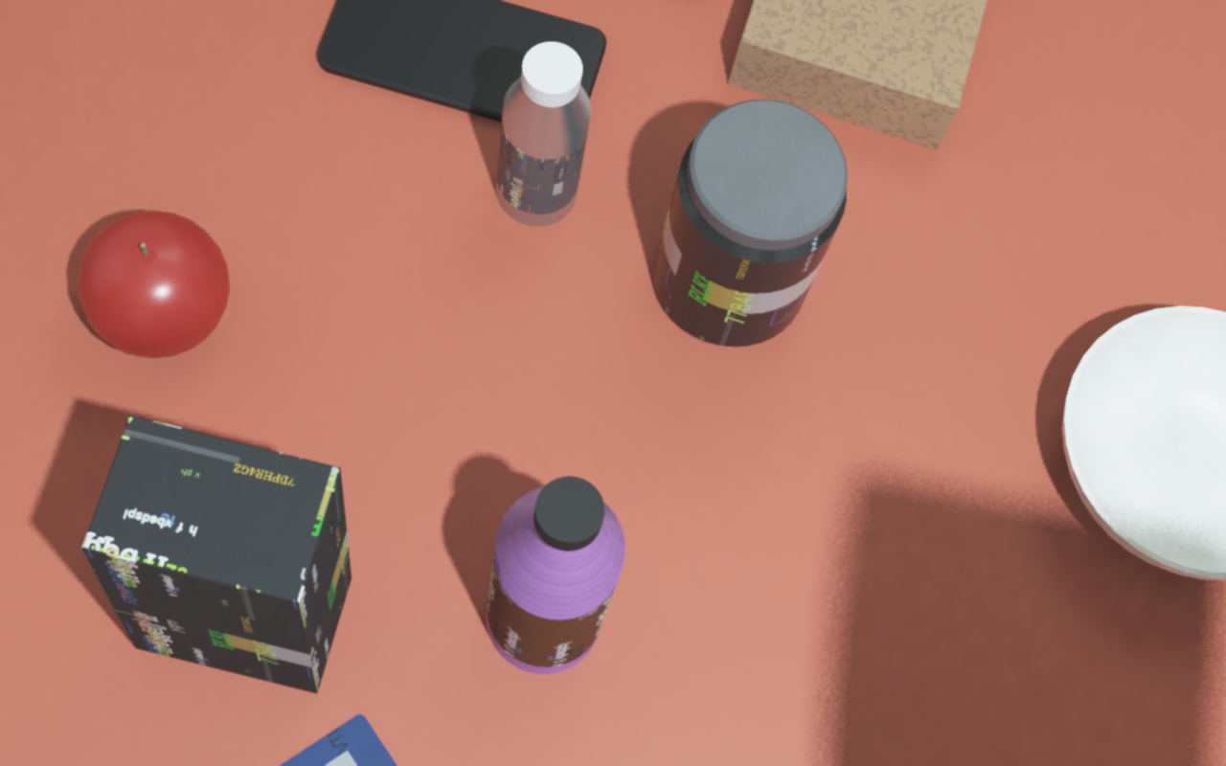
**What's the camera's distance to the bottle at (543, 137)?**
0.966 metres

**depth of the jar at (749, 222)**
0.919 metres

**The box at (223, 552) is how far from the phone at (448, 48)?**
0.399 metres

